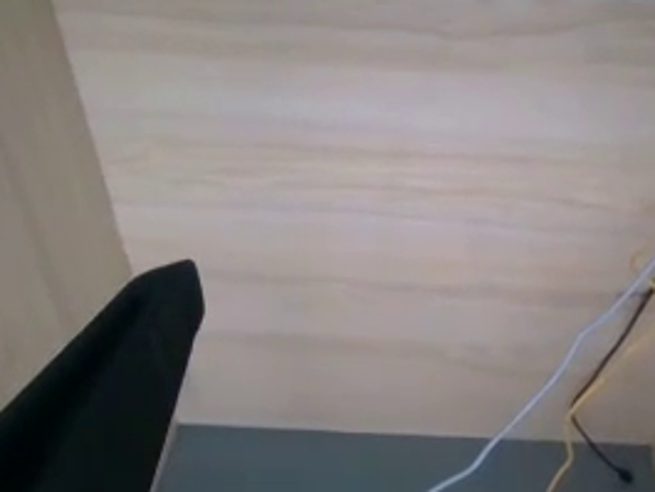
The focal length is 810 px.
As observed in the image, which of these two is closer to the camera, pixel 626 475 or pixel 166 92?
pixel 166 92

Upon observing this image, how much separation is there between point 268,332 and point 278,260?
0.142 metres

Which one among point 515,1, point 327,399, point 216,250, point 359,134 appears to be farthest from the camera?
point 327,399

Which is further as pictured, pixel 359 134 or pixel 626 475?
pixel 626 475

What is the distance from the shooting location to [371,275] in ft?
3.592

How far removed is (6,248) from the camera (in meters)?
0.834

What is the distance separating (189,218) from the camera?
3.508 ft

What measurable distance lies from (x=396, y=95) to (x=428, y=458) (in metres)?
0.617

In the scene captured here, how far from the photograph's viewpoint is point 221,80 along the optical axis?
3.071ft

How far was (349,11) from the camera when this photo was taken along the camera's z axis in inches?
34.00

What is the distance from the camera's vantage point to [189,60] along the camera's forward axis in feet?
3.037

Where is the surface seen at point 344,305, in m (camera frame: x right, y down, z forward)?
(0.028, 0.083, 1.137)

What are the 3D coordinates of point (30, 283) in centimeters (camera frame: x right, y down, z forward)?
(-28.8, 4.0, 88.3)

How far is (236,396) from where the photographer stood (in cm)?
129.9

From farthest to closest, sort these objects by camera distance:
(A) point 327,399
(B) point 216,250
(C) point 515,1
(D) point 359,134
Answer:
(A) point 327,399
(B) point 216,250
(D) point 359,134
(C) point 515,1

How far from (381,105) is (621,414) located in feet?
2.076

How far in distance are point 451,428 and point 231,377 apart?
0.350 meters

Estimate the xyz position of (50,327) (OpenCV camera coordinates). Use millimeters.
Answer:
(-284, 89, 924)

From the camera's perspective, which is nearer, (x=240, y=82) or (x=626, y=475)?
(x=240, y=82)

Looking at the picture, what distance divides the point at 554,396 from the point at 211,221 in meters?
0.560

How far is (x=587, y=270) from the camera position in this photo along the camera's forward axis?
3.403 ft

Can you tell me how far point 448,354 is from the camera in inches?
46.36

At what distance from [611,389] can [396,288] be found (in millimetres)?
368
